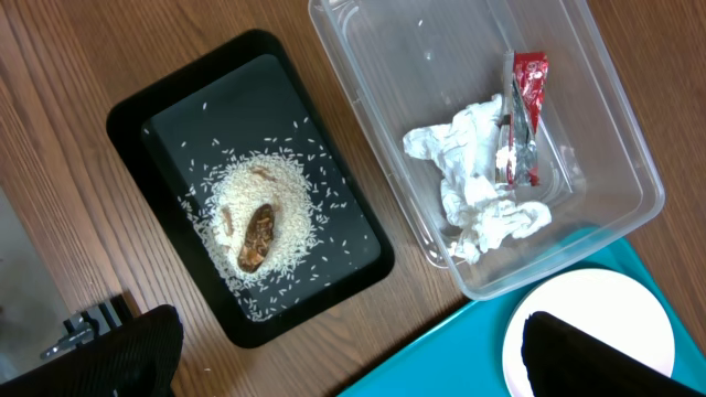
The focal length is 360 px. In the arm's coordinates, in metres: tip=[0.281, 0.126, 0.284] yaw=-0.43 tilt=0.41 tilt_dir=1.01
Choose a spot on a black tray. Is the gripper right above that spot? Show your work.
Black tray: at (241, 81)
Where the gripper would land: (337, 217)
Error right in the picture: about -0.101 m
Error up in the picture: about 0.141 m
Picture right, in the arm's axes = (cos(yaw), sin(yaw)) = (cos(-0.43), sin(-0.43)) = (0.909, -0.417)
Picture up, in the arm's axes = (-sin(yaw), cos(yaw)) = (0.417, 0.909)
Move = error right * picture right + error up * picture up = -0.101 * (0.909, -0.417) + 0.141 * (0.417, 0.909) = (-0.033, 0.170) m
Target = tip + move = (0.281, 0.126) + (-0.033, 0.170) = (0.248, 0.296) m
Distance to move = sqrt((-0.033)^2 + 0.170^2) = 0.173 m
Lined up (within 0.02 m)? 0.173 >= 0.02, so no
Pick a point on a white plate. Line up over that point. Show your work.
White plate: at (594, 298)
Where the gripper would land: (337, 217)
Error right in the picture: about 0.285 m
Error up in the picture: about -0.086 m
Picture right, in the arm's axes = (cos(yaw), sin(yaw)) = (cos(-0.43), sin(-0.43)) = (0.909, -0.417)
Picture up, in the arm's axes = (-sin(yaw), cos(yaw)) = (0.417, 0.909)
Move = error right * picture right + error up * picture up = 0.285 * (0.909, -0.417) + (-0.086) * (0.417, 0.909) = (0.223, -0.197) m
Target = tip + move = (0.281, 0.126) + (0.223, -0.197) = (0.504, -0.071) m
Distance to move = sqrt(0.223^2 + (-0.197)^2) = 0.298 m
Lined up already (within 0.02 m)? 0.298 >= 0.02, so no
